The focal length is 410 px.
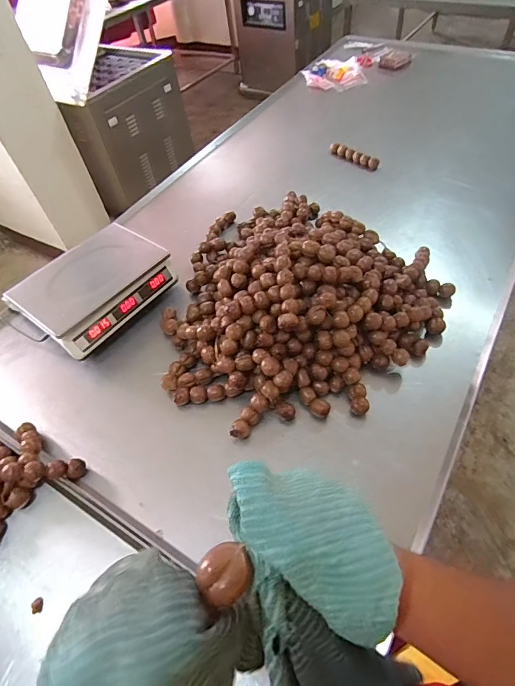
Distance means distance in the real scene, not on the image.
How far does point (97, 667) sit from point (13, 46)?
2.310 meters

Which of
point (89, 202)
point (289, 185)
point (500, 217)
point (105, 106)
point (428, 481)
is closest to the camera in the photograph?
point (428, 481)

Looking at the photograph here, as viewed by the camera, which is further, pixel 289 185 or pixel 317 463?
pixel 289 185

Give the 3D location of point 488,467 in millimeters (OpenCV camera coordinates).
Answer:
(908, 489, 1583)

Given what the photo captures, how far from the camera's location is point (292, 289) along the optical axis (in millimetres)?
798

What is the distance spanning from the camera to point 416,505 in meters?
0.696

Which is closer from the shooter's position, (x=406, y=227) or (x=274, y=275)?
(x=274, y=275)

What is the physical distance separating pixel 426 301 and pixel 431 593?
0.709 metres

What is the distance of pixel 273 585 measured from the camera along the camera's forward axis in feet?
0.933

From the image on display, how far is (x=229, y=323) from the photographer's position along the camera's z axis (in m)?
0.844

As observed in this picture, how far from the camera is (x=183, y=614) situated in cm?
26.1

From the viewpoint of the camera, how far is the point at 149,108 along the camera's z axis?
2298mm

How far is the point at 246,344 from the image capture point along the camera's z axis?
851 millimetres

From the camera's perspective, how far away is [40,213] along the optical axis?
2193mm

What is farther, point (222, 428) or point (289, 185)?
point (289, 185)

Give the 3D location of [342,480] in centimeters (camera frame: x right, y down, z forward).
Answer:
(15.3, 24.7, 73.3)

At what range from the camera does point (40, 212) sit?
2189 millimetres

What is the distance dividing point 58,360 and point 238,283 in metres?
0.470

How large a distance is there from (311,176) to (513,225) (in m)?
0.632

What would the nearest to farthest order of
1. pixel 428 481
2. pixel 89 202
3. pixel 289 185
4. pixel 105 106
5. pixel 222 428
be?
pixel 428 481, pixel 222 428, pixel 289 185, pixel 105 106, pixel 89 202

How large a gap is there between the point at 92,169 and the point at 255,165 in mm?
1254

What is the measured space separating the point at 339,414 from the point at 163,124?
2.282 m

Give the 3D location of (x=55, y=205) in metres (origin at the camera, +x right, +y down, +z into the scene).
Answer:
(-1.064, -0.728, 2.177)
